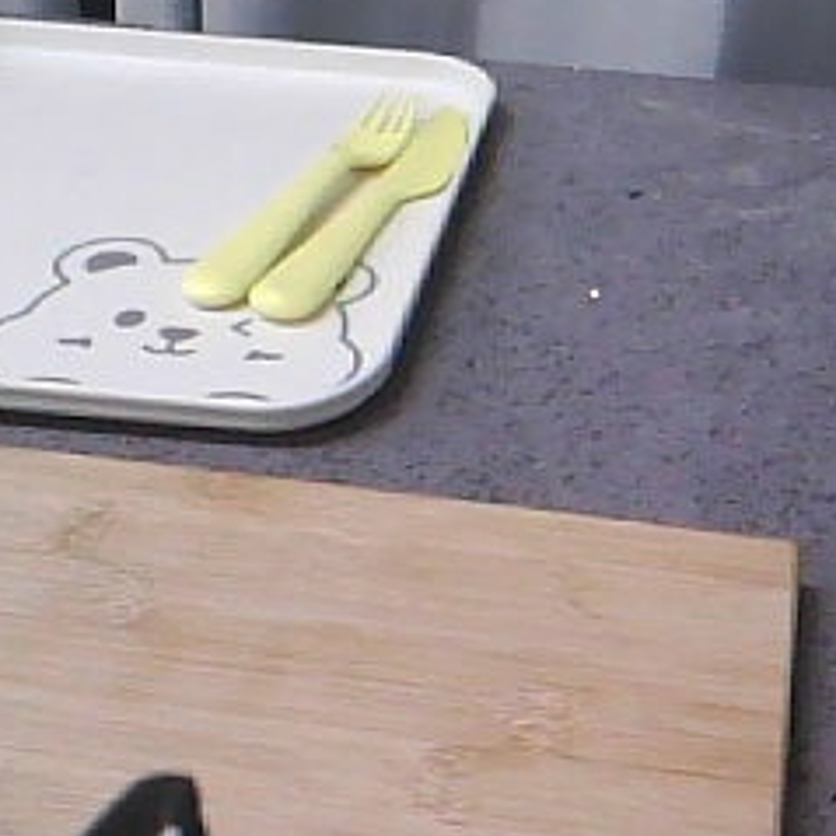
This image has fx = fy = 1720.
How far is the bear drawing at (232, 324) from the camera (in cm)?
53.3
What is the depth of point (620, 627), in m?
0.392
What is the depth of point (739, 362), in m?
0.527
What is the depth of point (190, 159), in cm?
62.4
